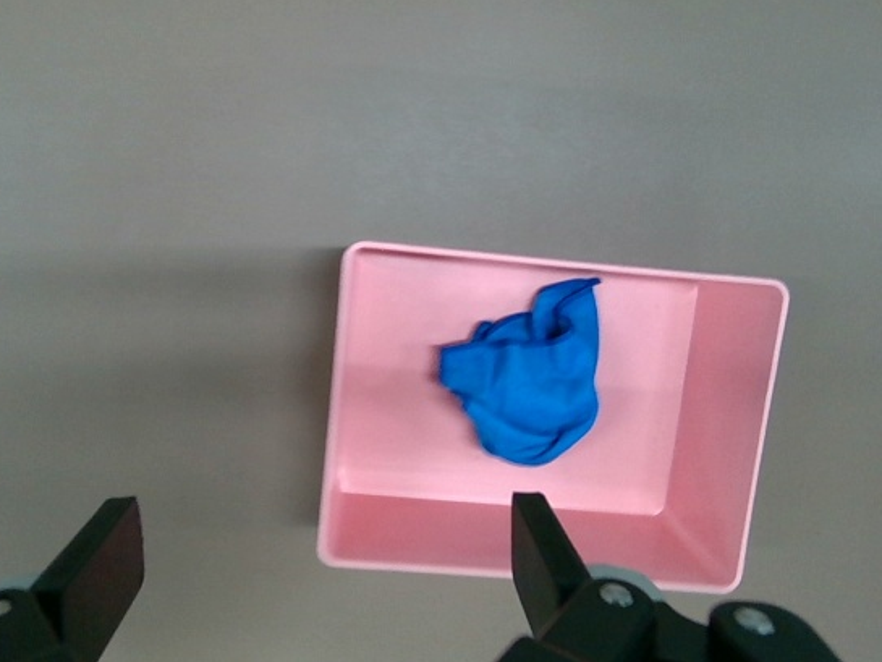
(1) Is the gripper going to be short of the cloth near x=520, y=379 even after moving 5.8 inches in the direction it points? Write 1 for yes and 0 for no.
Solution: 1
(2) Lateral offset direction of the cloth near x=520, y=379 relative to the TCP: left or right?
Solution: Right
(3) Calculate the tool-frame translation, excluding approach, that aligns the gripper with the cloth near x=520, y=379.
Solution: 5.4 inches to the right / 2.4 inches down
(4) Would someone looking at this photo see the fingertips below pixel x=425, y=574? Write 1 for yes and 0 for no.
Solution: 0
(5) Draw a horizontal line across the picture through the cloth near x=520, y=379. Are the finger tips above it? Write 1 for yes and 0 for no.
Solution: 0
